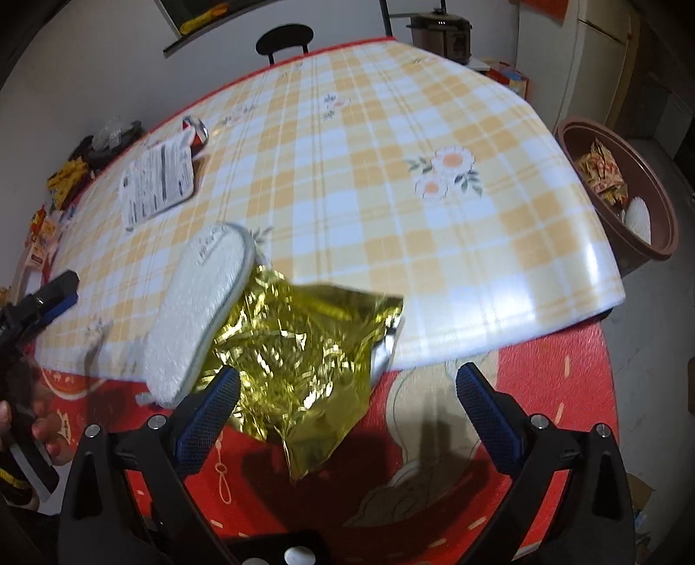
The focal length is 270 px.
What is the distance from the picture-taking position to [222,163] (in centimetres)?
28.5

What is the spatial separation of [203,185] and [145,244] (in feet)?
0.35

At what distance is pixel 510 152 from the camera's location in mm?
170

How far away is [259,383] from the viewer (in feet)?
0.50

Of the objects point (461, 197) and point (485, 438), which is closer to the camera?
point (485, 438)

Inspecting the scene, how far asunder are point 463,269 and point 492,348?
0.183 ft

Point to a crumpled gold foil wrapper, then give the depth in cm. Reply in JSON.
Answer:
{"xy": [300, 357], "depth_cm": 15.3}

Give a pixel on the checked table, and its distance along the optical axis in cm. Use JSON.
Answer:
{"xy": [391, 174], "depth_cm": 21.1}

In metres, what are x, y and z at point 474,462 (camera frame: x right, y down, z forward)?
(0.077, 0.104, 0.122)

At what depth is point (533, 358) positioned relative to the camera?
13.4cm

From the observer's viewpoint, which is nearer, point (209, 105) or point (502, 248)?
point (502, 248)

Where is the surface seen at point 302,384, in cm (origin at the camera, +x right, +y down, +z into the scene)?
(-2.5, 5.5, 14.5)

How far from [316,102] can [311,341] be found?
1.032ft

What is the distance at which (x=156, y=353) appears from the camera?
6.46 inches

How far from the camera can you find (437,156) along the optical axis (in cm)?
20.7

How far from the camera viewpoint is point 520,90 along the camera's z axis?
0.92 meters

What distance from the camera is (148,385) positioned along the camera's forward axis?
6.12 inches

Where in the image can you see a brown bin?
(621, 191)

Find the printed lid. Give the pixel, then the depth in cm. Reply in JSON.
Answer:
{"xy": [157, 178], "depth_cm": 27.0}

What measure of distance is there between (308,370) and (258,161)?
9.27 inches

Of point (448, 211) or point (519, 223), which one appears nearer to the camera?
point (519, 223)
